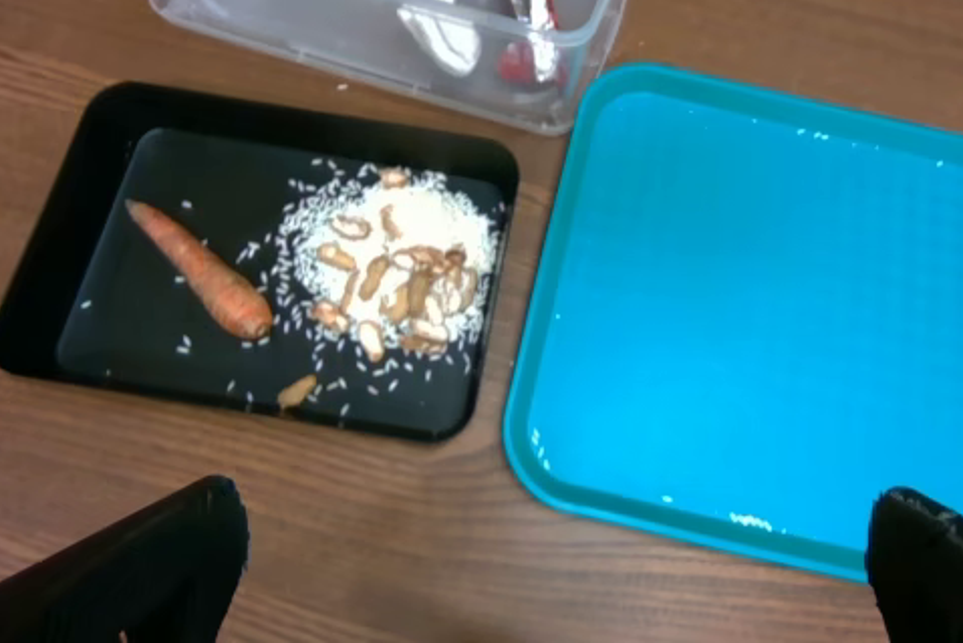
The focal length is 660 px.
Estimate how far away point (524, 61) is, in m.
0.391
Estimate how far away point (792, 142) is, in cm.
46.3
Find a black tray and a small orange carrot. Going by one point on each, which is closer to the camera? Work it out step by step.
Black tray: at (176, 148), depth ≈ 43.1 cm
Small orange carrot: at (224, 291), depth ≈ 38.2 cm
Depths: 38.2 < 43.1
Answer: small orange carrot
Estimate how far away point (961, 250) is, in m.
0.447
